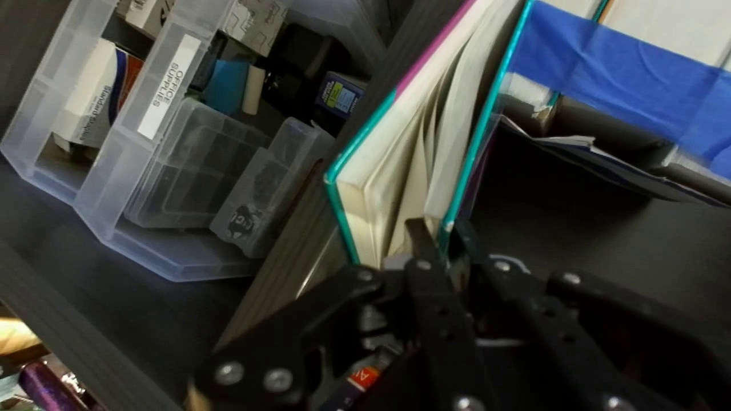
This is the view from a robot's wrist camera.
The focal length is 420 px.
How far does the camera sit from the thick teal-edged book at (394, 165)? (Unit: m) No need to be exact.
0.17
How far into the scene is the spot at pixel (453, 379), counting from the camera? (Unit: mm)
75
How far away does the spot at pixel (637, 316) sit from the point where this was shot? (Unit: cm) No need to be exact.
10
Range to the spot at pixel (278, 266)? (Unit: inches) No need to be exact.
8
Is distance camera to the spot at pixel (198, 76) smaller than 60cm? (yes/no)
Yes.
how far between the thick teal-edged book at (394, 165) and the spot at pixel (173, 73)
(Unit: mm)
244
